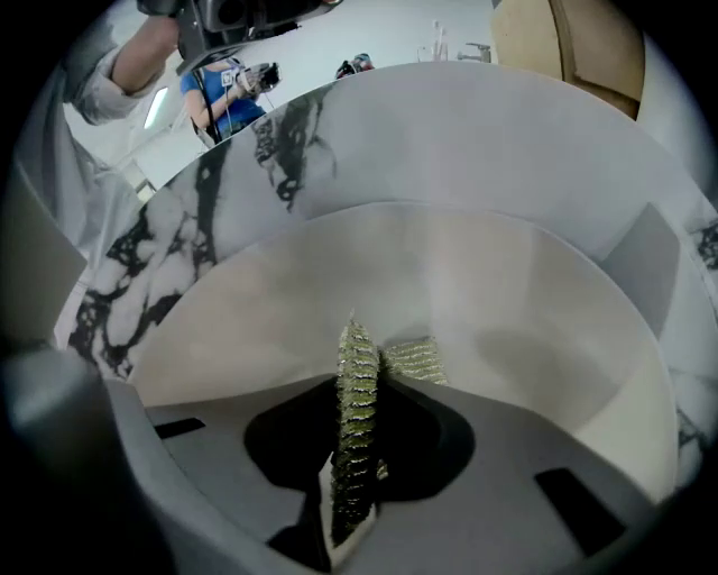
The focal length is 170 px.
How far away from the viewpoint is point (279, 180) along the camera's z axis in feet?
0.400

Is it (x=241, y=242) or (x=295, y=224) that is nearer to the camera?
(x=241, y=242)

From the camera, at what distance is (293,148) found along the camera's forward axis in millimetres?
96

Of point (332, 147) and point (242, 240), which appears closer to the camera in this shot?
point (332, 147)

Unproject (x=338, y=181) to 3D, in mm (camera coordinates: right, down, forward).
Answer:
(-18, -80, 115)

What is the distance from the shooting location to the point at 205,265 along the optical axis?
0.089 meters

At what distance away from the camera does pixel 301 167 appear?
0.109 m

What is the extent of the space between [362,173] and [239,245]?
0.106 m

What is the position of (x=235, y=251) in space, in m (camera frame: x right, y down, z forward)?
(-0.095, -0.028, 0.109)

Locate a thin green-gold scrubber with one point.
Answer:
[353, 357]

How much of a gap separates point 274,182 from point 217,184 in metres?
0.051

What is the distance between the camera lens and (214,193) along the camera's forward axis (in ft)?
0.278

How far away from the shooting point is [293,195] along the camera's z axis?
0.441 feet

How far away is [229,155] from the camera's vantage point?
0.085m

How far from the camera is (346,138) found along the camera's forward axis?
8.7 centimetres

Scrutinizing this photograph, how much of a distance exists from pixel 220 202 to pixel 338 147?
0.089m

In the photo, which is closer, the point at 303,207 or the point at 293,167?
the point at 293,167

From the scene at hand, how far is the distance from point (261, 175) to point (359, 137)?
8.8 cm
